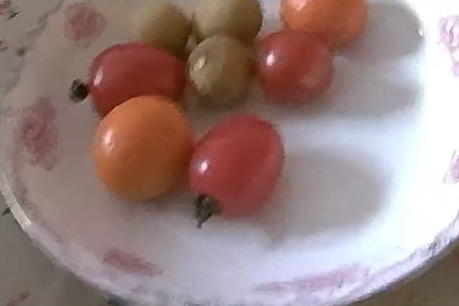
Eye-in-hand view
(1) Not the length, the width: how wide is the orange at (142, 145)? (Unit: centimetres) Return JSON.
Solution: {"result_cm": 3.4}
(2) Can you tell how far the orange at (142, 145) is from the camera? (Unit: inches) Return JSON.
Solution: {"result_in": 7.5}
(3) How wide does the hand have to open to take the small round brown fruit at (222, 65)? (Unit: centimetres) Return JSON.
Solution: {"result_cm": 2.4}
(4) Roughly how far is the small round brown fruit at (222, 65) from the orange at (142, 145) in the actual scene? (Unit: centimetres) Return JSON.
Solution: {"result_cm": 4.4}
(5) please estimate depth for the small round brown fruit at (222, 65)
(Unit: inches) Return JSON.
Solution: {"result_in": 8.1}
